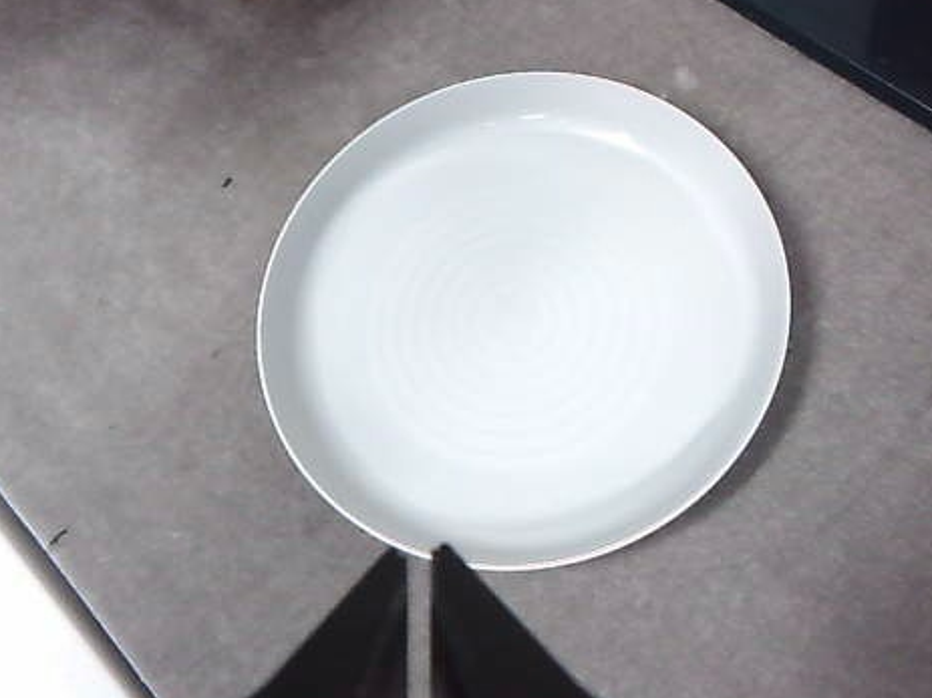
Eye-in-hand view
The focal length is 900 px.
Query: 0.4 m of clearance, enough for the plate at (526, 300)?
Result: yes
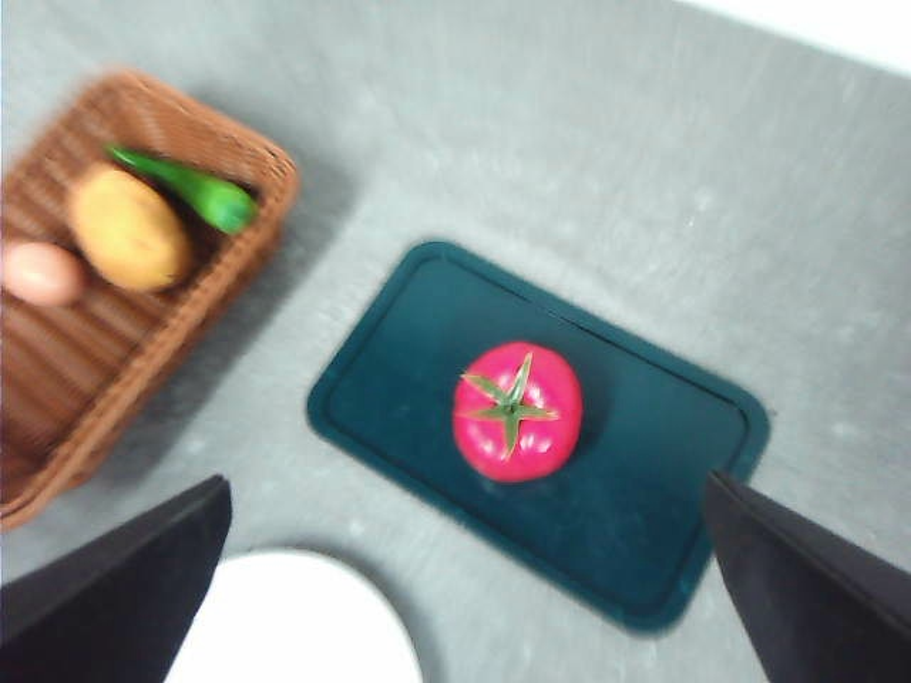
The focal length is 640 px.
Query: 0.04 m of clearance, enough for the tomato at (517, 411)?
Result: no
